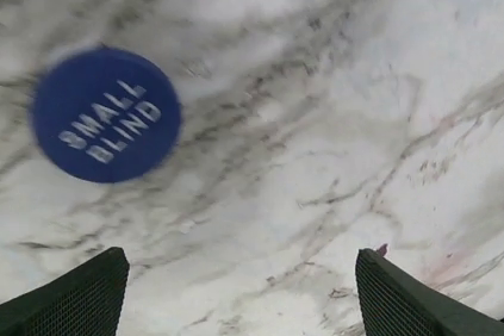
Q1. Where does the blue round token sit laterally compared with the fingertips? Give it in cm.
A1. 4.3 cm to the left.

Q2. The blue round token: still ahead of the fingertips after they advance 7 cm in the direction they face?
A2. No.

